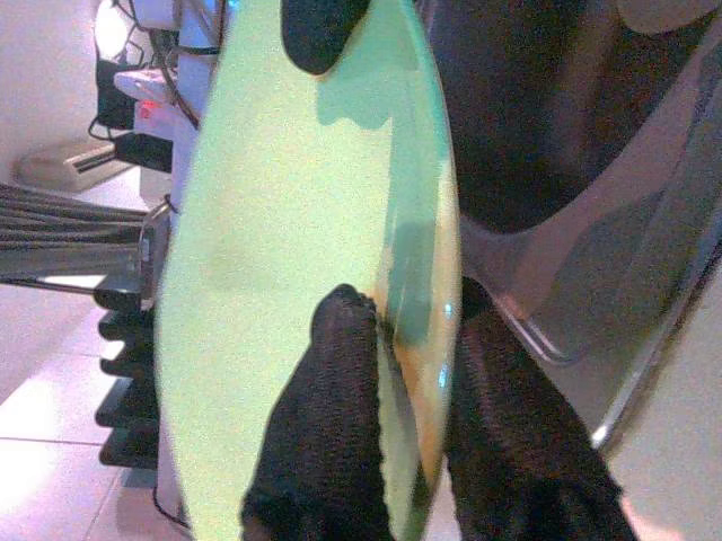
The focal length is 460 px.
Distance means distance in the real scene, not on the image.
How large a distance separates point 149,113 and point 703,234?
2.002ft

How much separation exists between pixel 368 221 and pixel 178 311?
140 millimetres

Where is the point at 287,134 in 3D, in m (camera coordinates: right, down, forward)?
(-0.028, -0.052, 0.168)

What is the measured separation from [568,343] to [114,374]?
78.7cm

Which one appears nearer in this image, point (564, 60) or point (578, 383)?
point (578, 383)

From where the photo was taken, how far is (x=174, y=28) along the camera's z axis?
46.7 centimetres

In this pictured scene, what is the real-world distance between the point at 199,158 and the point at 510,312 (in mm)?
169

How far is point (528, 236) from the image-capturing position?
0.629 ft

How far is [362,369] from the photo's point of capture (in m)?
0.07

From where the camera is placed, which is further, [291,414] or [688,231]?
[688,231]

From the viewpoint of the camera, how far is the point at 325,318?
0.269ft

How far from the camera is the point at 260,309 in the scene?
0.560 feet

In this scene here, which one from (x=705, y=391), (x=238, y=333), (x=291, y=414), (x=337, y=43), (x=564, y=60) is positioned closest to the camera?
(x=291, y=414)

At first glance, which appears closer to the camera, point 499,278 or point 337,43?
point 337,43

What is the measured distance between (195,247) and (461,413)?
0.19 m

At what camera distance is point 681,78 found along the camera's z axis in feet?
0.39

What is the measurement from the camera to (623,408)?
4.95 inches

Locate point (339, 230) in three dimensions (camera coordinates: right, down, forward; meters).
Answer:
(-0.007, -0.013, 0.138)

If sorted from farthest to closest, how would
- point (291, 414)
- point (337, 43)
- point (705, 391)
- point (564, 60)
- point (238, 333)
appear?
point (564, 60), point (238, 333), point (337, 43), point (705, 391), point (291, 414)

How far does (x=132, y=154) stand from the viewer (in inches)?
23.46

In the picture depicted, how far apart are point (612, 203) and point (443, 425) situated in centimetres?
10.6

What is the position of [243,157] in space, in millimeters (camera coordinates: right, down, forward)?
(-52, -51, 197)

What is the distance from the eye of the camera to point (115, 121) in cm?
57.3
